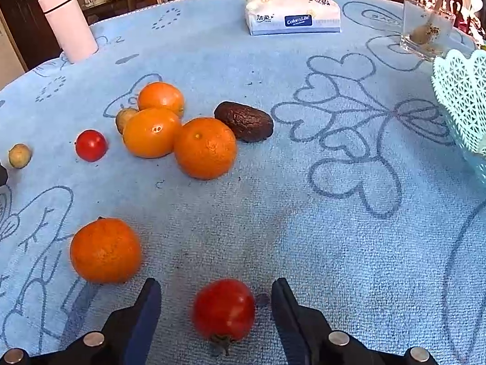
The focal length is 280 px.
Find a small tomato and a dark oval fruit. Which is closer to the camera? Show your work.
Small tomato: at (90, 144), depth: about 20.9 cm
Dark oval fruit: at (244, 121), depth: about 17.2 cm
Comparison: 17.2 < 20.9
Closer to the camera: dark oval fruit
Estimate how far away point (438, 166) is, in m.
0.148
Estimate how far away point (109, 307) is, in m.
0.137
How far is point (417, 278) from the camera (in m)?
0.114
